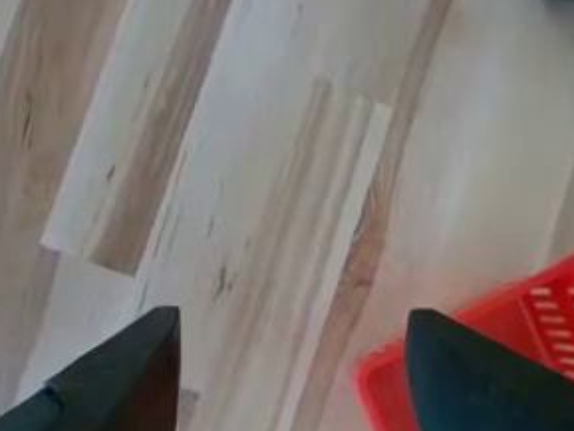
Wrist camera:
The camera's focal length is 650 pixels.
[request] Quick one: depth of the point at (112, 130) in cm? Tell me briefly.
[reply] Somewhere near 28.6 cm.
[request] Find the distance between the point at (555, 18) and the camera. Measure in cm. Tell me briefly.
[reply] It's roughly 33.0 cm from the lens.
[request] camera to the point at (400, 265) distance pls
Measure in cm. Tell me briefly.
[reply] It's roughly 30.9 cm from the lens.
